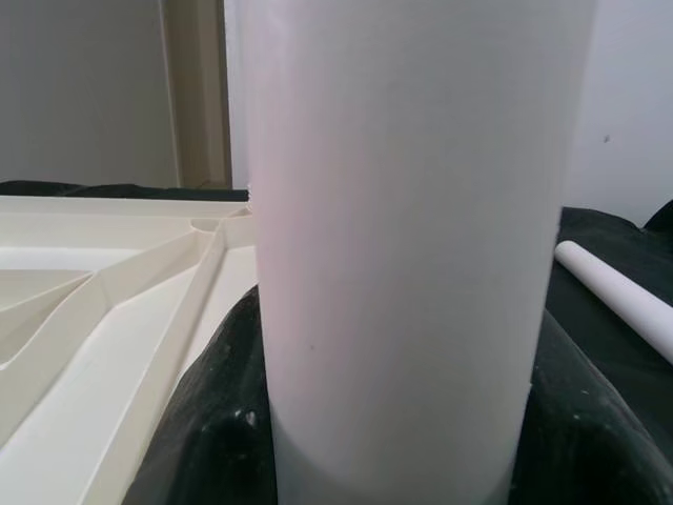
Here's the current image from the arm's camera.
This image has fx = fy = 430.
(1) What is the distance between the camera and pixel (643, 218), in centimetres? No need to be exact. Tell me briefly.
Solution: Measured from the camera, pixel (643, 218) is 53 centimetres away.
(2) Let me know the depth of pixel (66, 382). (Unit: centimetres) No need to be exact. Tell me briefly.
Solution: From the viewpoint of this photo, pixel (66, 382) is 23 centimetres away.
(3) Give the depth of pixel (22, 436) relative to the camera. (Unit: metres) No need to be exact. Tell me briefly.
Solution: Relative to the camera, pixel (22, 436) sits at a depth of 0.19 metres.
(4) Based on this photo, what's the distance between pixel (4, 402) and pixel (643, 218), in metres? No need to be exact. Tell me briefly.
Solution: Going straight from pixel (4, 402) to pixel (643, 218) covers 0.65 metres.
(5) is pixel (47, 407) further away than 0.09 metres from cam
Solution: yes
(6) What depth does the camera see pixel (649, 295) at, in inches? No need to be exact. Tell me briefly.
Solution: Pixel (649, 295) lies at roughly 13 inches from the camera.
